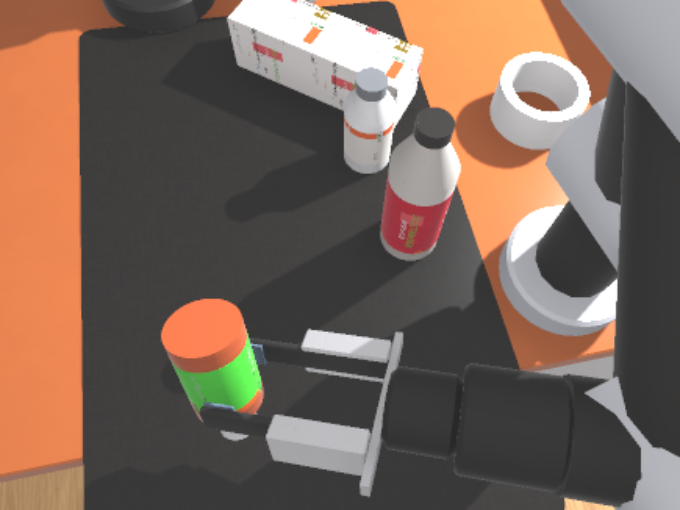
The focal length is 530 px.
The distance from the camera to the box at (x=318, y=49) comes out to 58.0 cm.
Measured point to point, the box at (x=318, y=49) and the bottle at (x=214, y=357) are 38.0 cm apart.
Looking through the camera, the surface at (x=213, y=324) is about 34.7 cm away.
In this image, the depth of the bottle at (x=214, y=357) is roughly 33.1 cm.
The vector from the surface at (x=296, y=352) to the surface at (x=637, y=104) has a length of 26.7 cm.
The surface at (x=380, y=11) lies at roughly 70.5 cm from the camera.
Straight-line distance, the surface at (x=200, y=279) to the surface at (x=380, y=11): 42.6 cm.
